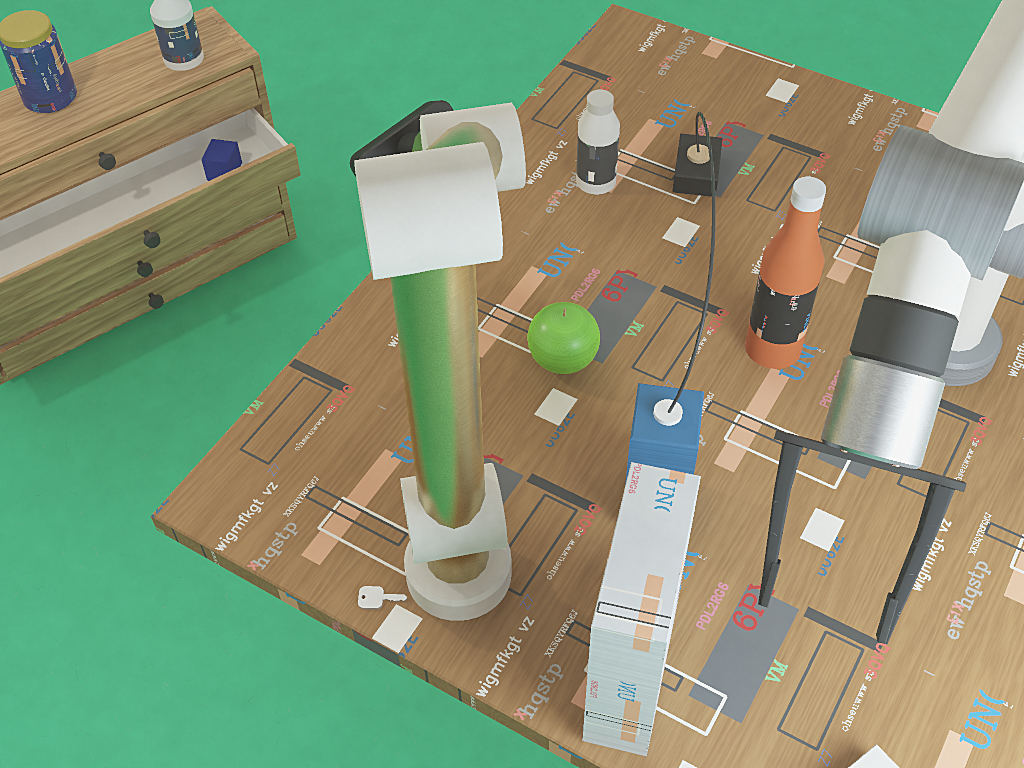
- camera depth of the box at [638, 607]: 3.1 ft
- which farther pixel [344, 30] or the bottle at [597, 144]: pixel [344, 30]
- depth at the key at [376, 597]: 3.9 ft
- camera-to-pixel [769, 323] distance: 4.2 ft
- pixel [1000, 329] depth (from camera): 4.4 ft
